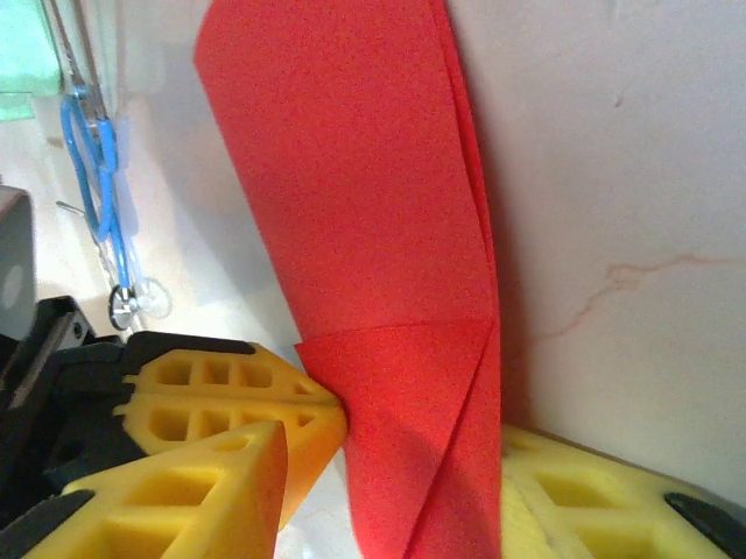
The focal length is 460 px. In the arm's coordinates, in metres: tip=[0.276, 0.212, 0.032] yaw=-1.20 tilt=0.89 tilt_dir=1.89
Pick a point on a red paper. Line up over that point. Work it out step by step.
Red paper: at (338, 96)
Where the gripper would land: (432, 411)
Error right in the picture ≈ -0.038 m
Error up in the picture ≈ 0.065 m
Picture right, in the arm's axes = (cos(yaw), sin(yaw)) = (cos(-1.20), sin(-1.20)) = (0.362, -0.932)
Picture up, in the arm's axes = (-sin(yaw), cos(yaw)) = (0.932, 0.362)
Move = error right × picture right + error up × picture up = -0.038 × (0.362, -0.932) + 0.065 × (0.932, 0.362) = (0.047, 0.059) m
New position = tip + move = (0.276, 0.212) + (0.047, 0.059) = (0.323, 0.271) m
Length of the move = √(0.047² + 0.059²) = 0.075 m
Lined up before moving (within 0.02 m)? 0.075 ≥ 0.02, so no
